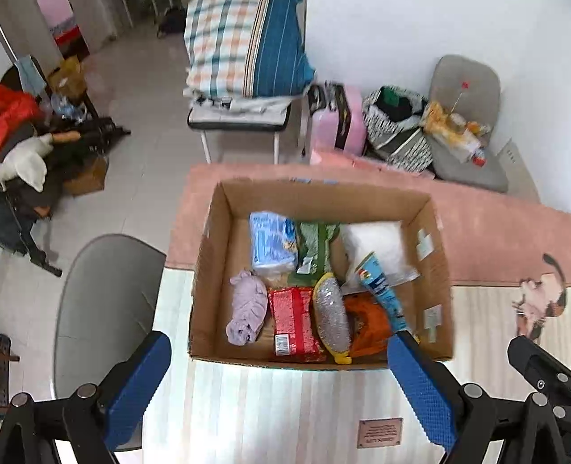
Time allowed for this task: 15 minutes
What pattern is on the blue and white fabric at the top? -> checks and stripes
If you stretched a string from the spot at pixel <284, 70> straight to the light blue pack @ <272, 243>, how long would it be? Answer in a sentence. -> Measured in 3D, the distance from the spot at pixel <284, 70> to the light blue pack @ <272, 243> is 85.7 centimetres.
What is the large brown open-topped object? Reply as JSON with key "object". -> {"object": "cardboard box"}
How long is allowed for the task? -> 15 minutes
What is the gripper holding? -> nothing
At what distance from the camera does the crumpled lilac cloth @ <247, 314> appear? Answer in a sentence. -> From the lens, the crumpled lilac cloth @ <247, 314> is about 36.3 centimetres away.
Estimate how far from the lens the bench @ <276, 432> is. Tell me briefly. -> The bench @ <276, 432> lies at roughly 33.3 centimetres from the camera.
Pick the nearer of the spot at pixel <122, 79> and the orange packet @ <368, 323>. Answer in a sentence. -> The spot at pixel <122, 79> and the orange packet @ <368, 323> differ in depth, and the closer of them is the orange packet @ <368, 323>.
